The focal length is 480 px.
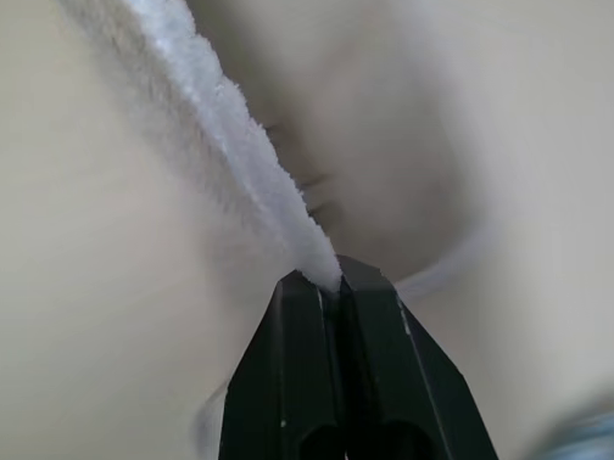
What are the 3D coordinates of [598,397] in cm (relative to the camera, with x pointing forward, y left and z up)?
(24.1, -14.4, -8.3)

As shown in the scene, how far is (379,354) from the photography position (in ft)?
0.21

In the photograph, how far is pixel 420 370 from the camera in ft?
0.21

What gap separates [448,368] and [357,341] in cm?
1.4

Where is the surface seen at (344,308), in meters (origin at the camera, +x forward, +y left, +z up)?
(0.076, -0.006, -0.013)

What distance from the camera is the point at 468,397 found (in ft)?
0.21

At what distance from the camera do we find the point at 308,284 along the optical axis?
0.265ft

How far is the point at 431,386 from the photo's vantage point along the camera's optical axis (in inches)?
2.55

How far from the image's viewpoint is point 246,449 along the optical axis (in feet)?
0.19

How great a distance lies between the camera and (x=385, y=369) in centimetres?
6.3

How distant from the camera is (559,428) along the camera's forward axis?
225 mm

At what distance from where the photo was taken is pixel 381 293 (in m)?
0.07

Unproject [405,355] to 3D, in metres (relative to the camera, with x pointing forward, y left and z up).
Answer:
(0.065, -0.013, -0.017)
